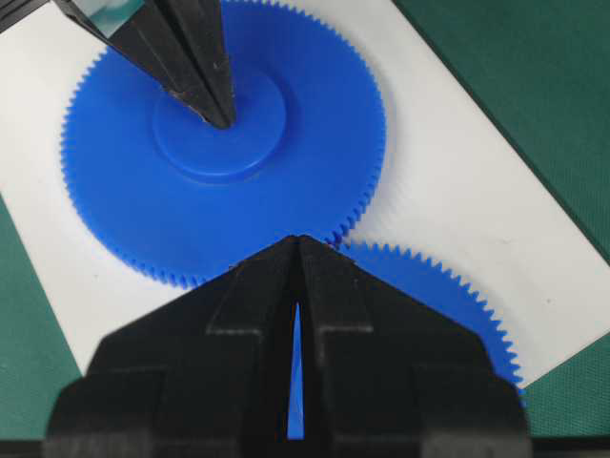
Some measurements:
How far away does the point at (x=426, y=427) sit from the point where this was shot? Answer in metres.
=> 0.067 metres
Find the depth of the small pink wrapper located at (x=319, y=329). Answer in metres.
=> no small pink wrapper in this image
Need depth of the point at (x=583, y=37) from the camera. Answer in metres.
=> 0.315 metres
